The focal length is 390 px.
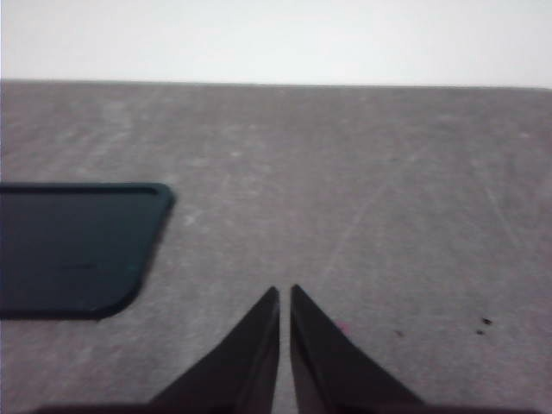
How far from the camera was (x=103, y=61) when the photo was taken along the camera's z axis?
26.52 inches

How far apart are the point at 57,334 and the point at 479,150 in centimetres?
48.1

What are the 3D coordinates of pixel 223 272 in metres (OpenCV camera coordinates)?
(-0.045, 0.051, 0.295)

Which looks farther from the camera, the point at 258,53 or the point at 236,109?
the point at 258,53

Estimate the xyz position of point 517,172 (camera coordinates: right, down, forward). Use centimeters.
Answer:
(26.4, -3.7, 44.1)

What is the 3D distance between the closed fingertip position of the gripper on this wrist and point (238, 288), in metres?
0.16

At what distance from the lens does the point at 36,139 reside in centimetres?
48.2

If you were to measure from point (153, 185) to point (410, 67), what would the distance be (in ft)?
1.68

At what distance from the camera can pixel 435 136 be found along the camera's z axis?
20.56 inches

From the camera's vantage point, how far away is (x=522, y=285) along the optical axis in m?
0.29

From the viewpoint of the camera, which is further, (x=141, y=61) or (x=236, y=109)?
(x=141, y=61)

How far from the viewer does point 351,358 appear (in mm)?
80

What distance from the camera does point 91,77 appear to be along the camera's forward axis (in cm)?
68.7

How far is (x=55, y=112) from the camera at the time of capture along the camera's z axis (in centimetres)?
55.5

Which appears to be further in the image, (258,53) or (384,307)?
(258,53)

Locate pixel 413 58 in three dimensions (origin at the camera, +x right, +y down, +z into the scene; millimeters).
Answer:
(225, -255, 674)

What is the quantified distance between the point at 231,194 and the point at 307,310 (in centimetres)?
29.3

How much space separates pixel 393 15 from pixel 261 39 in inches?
8.61

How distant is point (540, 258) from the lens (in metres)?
0.32

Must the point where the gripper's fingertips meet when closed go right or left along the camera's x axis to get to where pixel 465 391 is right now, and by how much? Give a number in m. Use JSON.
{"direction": "right", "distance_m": 0.102}

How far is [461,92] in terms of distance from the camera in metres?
0.69

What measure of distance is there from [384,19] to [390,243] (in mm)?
465

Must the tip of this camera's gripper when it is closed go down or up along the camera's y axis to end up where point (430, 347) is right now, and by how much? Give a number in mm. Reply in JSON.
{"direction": "down", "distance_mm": 59}

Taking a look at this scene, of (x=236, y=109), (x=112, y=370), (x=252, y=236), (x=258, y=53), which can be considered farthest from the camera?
(x=258, y=53)

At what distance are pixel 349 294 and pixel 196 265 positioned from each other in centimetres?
11.8

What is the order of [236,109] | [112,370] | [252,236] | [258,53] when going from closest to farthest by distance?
[112,370] → [252,236] → [236,109] → [258,53]

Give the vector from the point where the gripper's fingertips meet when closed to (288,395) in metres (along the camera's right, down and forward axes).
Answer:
(0.002, 0.075, 0.092)
